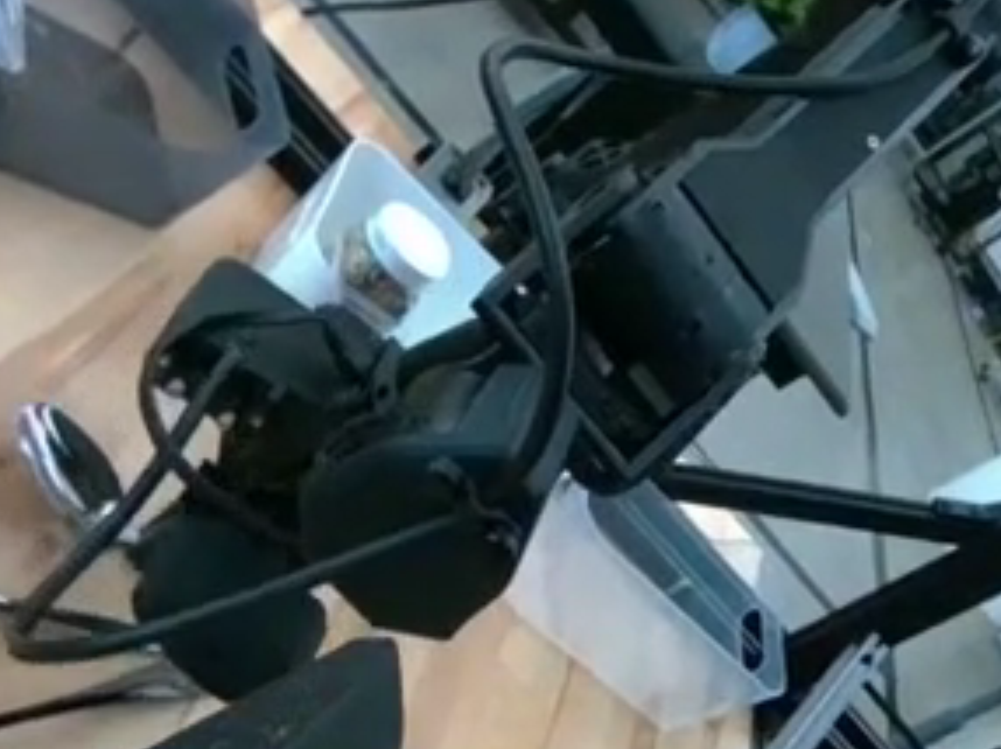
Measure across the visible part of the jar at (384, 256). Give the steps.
Real size ≈ 4.3 cm
Edges: (355, 227), (419, 291)
Size in pixels = √((419 − 355)² + (291 − 227)²) = 91 px
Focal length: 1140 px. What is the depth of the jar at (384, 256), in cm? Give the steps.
Distance from the camera = focal length × real size / size in pixels = 1140 × 4.3 / 91 = 53.9 cm
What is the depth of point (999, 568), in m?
0.788
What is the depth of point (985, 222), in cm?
511.2
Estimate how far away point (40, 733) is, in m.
0.397
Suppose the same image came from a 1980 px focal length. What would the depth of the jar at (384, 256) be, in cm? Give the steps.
Distance from the camera = focal length × real size / size in pixels = 1980 × 4.3 / 91 = 93.6 cm
